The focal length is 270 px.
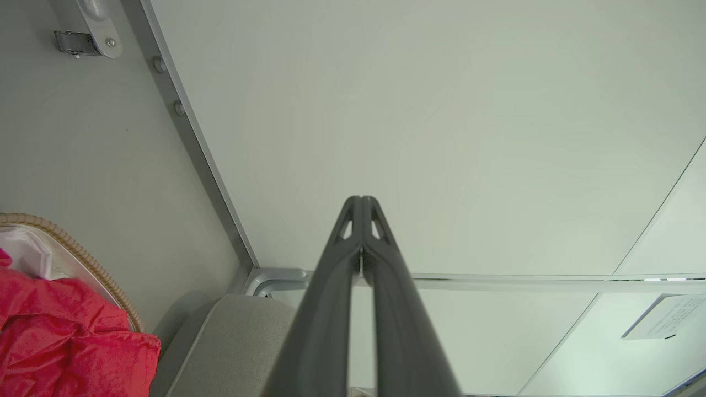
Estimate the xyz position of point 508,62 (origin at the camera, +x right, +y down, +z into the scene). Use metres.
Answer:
(0.281, -0.231, 0.479)

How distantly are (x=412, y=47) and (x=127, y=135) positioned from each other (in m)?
0.58

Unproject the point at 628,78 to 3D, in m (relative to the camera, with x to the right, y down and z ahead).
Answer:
(0.504, -0.203, 0.465)

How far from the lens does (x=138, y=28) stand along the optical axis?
0.54 metres

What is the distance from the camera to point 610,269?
2.443 feet

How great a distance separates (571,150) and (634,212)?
0.27 m

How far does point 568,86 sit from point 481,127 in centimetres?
16.4

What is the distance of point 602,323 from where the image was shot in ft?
2.79

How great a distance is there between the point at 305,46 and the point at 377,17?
14.2cm

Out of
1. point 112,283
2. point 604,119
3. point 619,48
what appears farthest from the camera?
point 604,119

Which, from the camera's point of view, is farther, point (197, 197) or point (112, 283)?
point (197, 197)

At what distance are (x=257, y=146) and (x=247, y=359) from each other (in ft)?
1.52

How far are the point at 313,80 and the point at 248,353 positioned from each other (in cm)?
58.0

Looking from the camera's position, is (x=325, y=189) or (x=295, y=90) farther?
(x=325, y=189)

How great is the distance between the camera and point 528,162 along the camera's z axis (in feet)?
1.91

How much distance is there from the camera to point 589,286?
756 mm

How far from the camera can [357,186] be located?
678 mm

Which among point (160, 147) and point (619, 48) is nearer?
point (619, 48)

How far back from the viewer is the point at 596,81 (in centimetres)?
47.6

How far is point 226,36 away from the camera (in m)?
0.51

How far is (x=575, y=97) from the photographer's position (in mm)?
497

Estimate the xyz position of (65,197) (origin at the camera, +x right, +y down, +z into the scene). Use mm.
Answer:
(-466, 13, 406)

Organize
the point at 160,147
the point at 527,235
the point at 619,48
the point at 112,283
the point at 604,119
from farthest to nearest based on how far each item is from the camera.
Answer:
the point at 527,235
the point at 160,147
the point at 604,119
the point at 619,48
the point at 112,283
